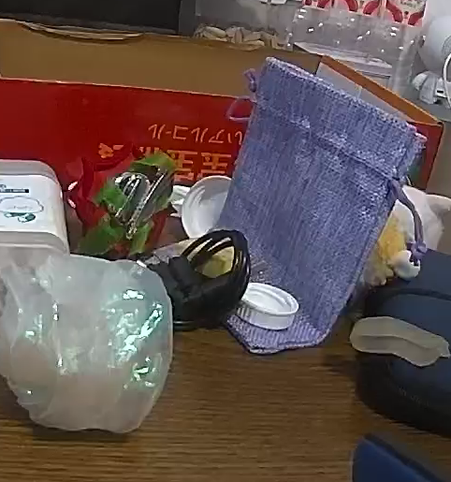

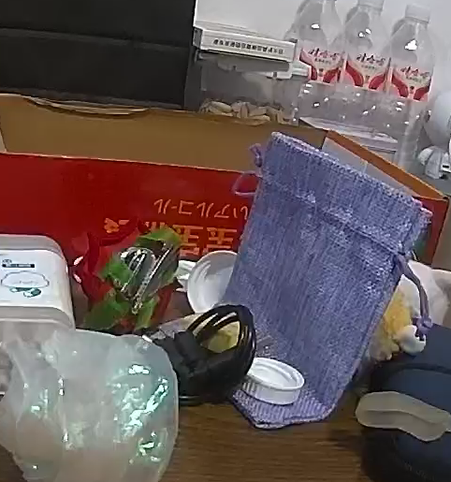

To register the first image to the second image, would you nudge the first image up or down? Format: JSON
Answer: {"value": "down"}
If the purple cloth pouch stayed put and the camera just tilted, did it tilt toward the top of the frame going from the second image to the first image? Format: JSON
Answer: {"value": "no"}
